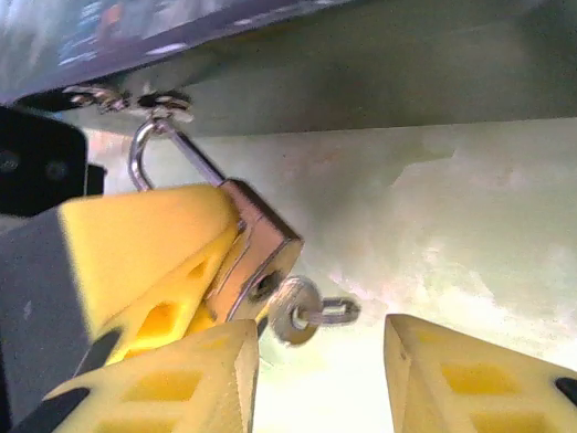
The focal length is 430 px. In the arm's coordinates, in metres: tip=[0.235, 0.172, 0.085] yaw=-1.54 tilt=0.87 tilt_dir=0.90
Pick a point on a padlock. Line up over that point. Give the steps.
Padlock: pixel (252, 251)
Going straight down, the gripper lands at: (463, 286)
Gap right in the image: about -0.015 m
Gap up in the image: about 0.017 m
Image right, in the arm's axes = (cos(yaw), sin(yaw)) = (cos(-1.54), sin(-1.54)) = (0.031, -1.000)
Image up, in the arm's axes = (-sin(yaw), cos(yaw)) = (1.000, 0.031)
Move = gap right * image right + gap up * image up = -0.015 * (0.031, -1.000) + 0.017 * (1.000, 0.031) = (0.017, 0.016) m
Goal = tip + move = (0.235, 0.172) + (0.017, 0.016) = (0.252, 0.188) m
Distance to move = sqrt(0.017^2 + 0.016^2) = 0.023 m
Already lined up (within 0.02 m)? 0.023 >= 0.02, so no
